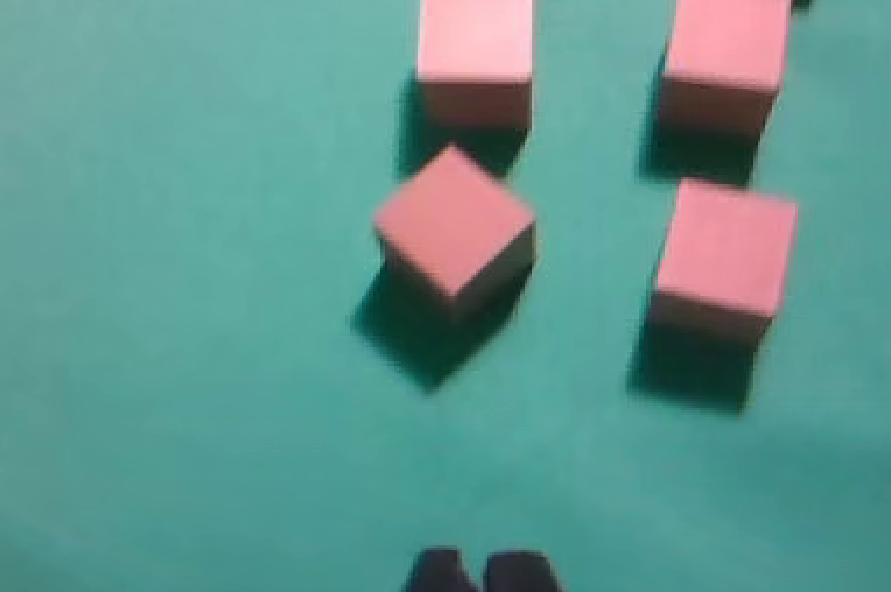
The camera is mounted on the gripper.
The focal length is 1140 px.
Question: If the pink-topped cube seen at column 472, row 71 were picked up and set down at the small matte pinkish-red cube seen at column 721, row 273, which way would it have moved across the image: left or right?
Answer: Right.

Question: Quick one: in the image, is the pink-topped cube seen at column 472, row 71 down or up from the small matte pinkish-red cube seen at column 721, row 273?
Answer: Up.

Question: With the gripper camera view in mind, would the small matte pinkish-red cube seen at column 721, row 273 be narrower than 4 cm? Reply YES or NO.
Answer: YES.

